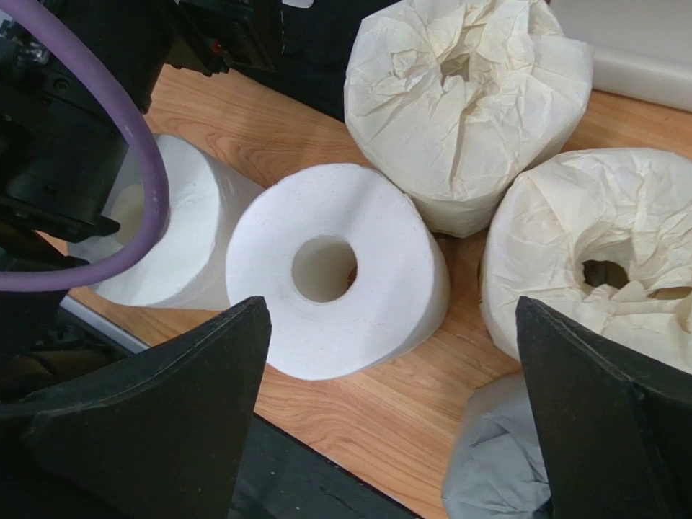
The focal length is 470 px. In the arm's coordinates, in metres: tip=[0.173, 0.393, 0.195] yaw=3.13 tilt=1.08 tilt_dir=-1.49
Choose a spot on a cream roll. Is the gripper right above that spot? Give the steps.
Cream roll: at (620, 253)
Where the gripper would land: (419, 322)
Offset right in the picture: about 0.092 m
Offset up in the picture: about 0.030 m
Picture right, in the arm's axes = (cos(yaw), sin(yaw)) = (cos(3.13), sin(3.13)) = (-1.000, 0.012)
Picture up, in the arm's axes = (-sin(yaw), cos(yaw)) = (-0.012, -1.000)
Move = offset right * picture right + offset up * picture up = 0.092 * (-1.000, 0.012) + 0.030 * (-0.012, -1.000) = (-0.092, -0.029) m
Goal = tip + move = (0.173, 0.393) + (-0.092, -0.029) = (0.081, 0.364) m
Distance to move = sqrt((-0.092)^2 + (-0.029)^2) = 0.096 m
Lined up (within 0.02 m)? 0.096 >= 0.02, so no
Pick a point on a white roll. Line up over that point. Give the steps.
White roll: at (333, 271)
Where the gripper would land: (419, 322)
Offset right in the picture: about -0.056 m
Offset up in the picture: about 0.032 m
Picture right, in the arm's axes = (cos(yaw), sin(yaw)) = (cos(3.13), sin(3.13)) = (-1.000, 0.012)
Picture up, in the arm's axes = (-sin(yaw), cos(yaw)) = (-0.012, -1.000)
Move = offset right * picture right + offset up * picture up = -0.056 * (-1.000, 0.012) + 0.032 * (-0.012, -1.000) = (0.056, -0.033) m
Goal = tip + move = (0.173, 0.393) + (0.056, -0.033) = (0.229, 0.360) m
Distance to move = sqrt(0.056^2 + (-0.033)^2) = 0.065 m
Already lined up (within 0.02 m)? 0.065 >= 0.02, so no
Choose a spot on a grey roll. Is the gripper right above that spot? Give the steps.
Grey roll: at (496, 465)
Where the gripper would land: (419, 322)
Offset right in the picture: about 0.032 m
Offset up in the picture: about -0.061 m
Picture right, in the arm's axes = (cos(yaw), sin(yaw)) = (cos(3.13), sin(3.13)) = (-1.000, 0.012)
Picture up, in the arm's axes = (-sin(yaw), cos(yaw)) = (-0.012, -1.000)
Move = offset right * picture right + offset up * picture up = 0.032 * (-1.000, 0.012) + (-0.061) * (-0.012, -1.000) = (-0.031, 0.061) m
Goal = tip + move = (0.173, 0.393) + (-0.031, 0.061) = (0.142, 0.454) m
Distance to move = sqrt((-0.031)^2 + 0.061^2) = 0.068 m
Lined up (within 0.02 m)? 0.068 >= 0.02, so no
